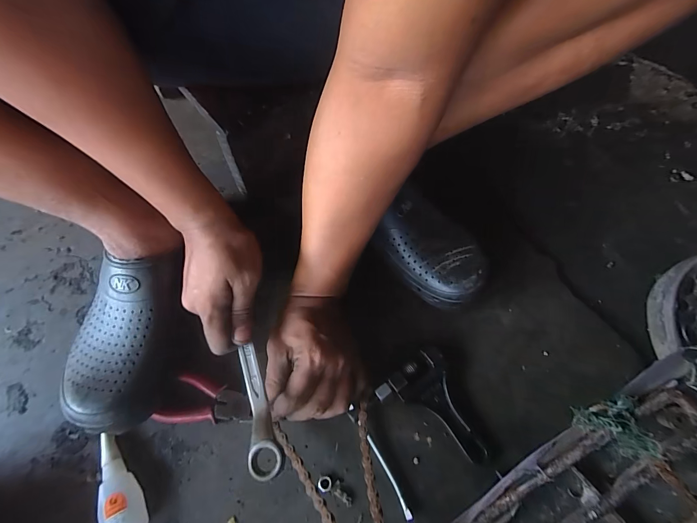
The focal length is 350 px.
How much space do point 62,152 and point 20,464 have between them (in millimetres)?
289

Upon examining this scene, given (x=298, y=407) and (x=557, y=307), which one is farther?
(x=557, y=307)

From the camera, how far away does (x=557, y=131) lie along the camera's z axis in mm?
546

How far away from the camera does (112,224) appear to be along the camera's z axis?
318mm

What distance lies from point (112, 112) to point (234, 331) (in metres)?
0.19

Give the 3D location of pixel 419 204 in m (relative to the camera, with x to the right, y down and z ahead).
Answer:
(0.079, -0.063, 0.388)

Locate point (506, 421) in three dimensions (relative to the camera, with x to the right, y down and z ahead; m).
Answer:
(0.159, 0.161, 0.348)

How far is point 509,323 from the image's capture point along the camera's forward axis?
1.317 ft

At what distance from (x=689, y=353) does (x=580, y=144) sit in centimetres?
39.3

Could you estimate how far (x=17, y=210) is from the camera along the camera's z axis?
1.467 feet

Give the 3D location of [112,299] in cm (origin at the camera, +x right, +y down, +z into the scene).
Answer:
(-22.3, 3.6, 32.8)

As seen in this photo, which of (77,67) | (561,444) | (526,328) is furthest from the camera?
(526,328)

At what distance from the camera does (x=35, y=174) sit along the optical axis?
28.3 cm

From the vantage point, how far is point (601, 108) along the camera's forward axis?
1.808ft

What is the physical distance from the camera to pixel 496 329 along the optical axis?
39.6 centimetres

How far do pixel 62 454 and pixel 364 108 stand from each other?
411 millimetres

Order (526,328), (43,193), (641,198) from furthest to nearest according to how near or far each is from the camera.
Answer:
(641,198) → (526,328) → (43,193)

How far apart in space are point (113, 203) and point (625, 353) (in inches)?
21.84

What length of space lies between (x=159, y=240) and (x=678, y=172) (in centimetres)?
68.8

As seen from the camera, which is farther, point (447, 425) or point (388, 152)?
point (447, 425)

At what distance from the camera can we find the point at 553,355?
386 millimetres

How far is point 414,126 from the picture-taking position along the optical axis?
24.7cm

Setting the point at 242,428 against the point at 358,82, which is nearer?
the point at 358,82
